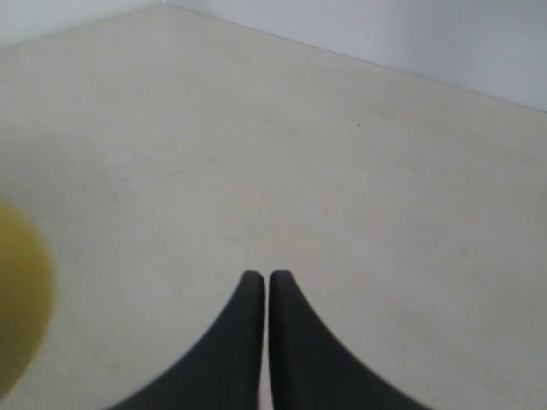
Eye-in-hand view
Q1. how far away is point (342, 178) from the camera in this shot
No need to be exact.
A1. Maybe 38 cm.

Q2. How far away does point (306, 108) sit from the point where this was shot? No need to be exact.
A2. The depth is 50 cm.

Q3. From the camera's viewpoint, is point (197, 266) closer in than point (386, 388)?
A3. No

Q4. Length of the straight line joining point (306, 108) and point (339, 354)? No need to be exact.
A4. About 44 cm, straight-line.

Q5. Please estimate how far point (22, 102) lies from point (342, 178). No need to be exact.
A5. Straight line: 46 cm.

